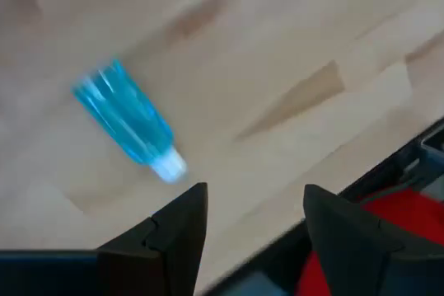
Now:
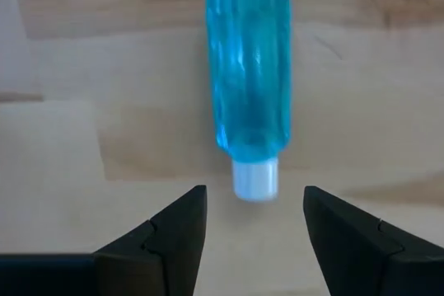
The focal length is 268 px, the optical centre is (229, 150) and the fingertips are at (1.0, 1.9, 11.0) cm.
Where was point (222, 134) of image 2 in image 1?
[132, 154]
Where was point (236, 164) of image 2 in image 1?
[152, 165]
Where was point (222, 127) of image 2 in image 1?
[129, 150]
